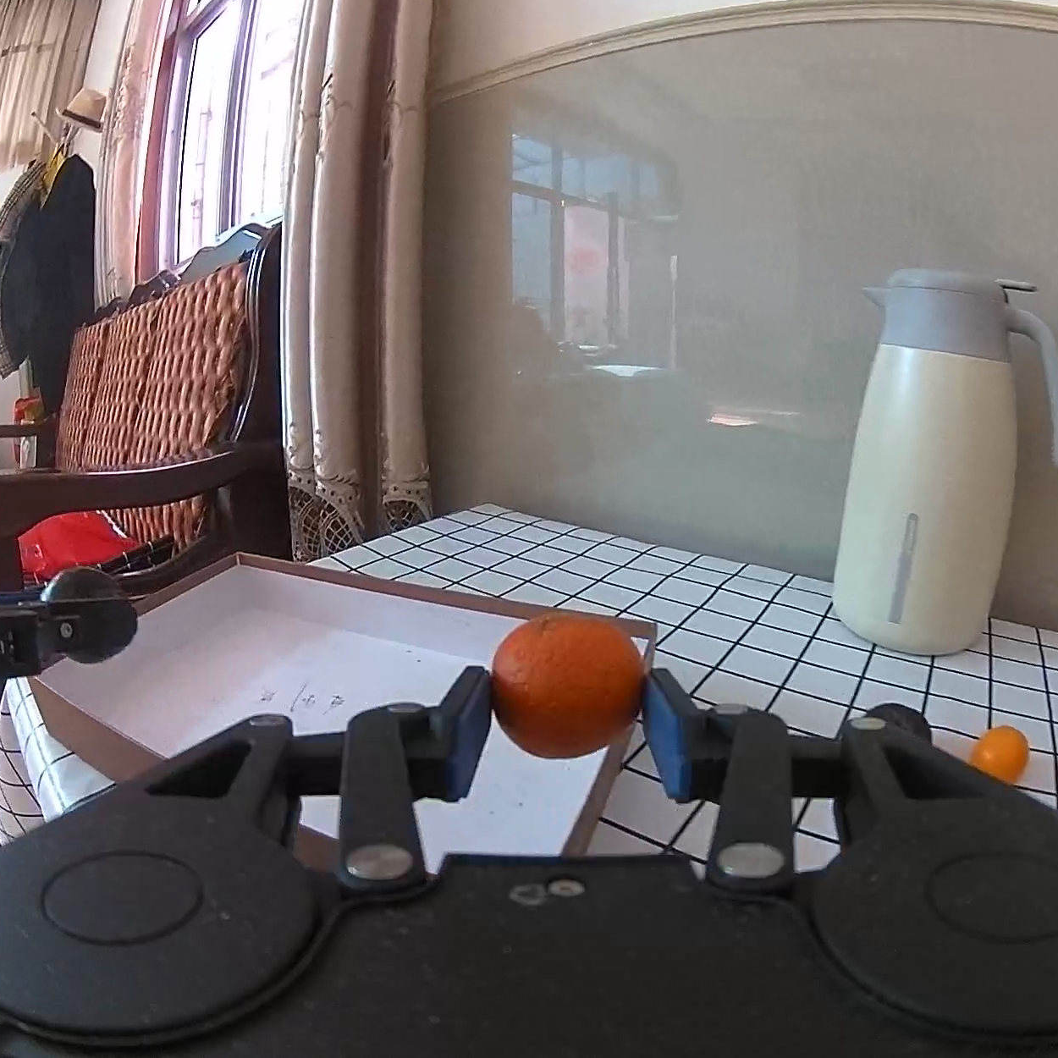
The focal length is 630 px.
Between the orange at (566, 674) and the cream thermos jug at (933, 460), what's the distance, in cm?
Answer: 35.9
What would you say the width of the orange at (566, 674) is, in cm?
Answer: 2.9
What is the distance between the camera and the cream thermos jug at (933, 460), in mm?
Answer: 369
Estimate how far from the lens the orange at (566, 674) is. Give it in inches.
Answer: 4.6
